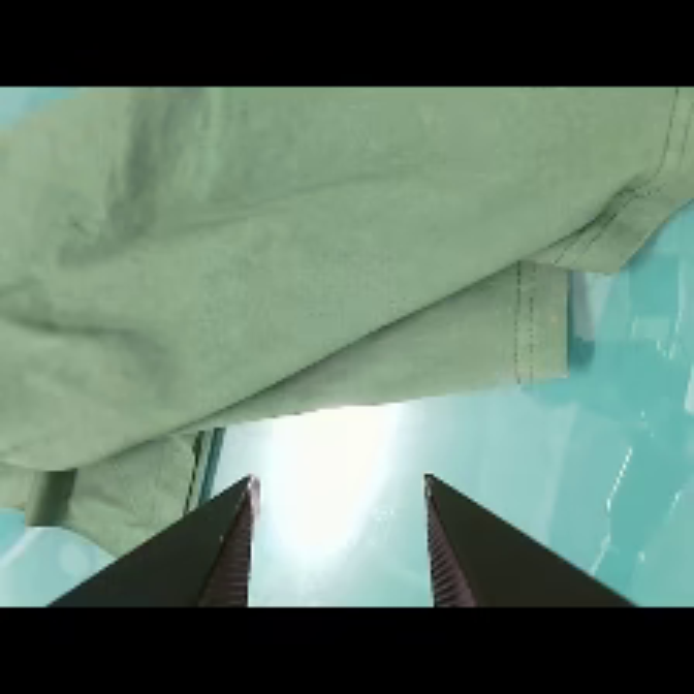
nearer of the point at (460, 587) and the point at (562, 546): The point at (460, 587)
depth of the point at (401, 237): 33.4 cm
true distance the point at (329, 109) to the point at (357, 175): 3.4 cm
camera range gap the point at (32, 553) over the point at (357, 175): 14.1 cm
